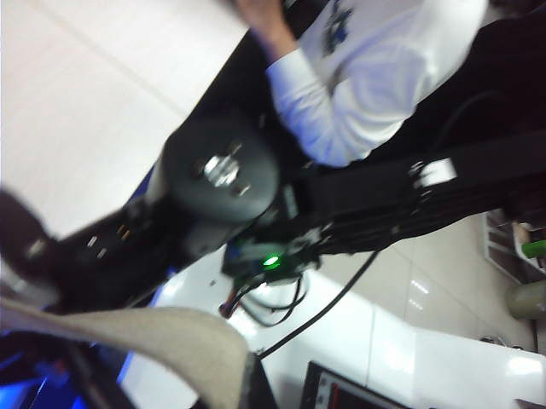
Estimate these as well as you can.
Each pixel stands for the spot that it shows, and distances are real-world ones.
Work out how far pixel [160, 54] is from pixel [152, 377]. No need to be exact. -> About 41 cm.
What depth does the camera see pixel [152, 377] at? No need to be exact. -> About 39 cm.
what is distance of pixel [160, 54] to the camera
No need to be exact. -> About 54 cm.
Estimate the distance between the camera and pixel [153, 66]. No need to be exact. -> About 53 cm.
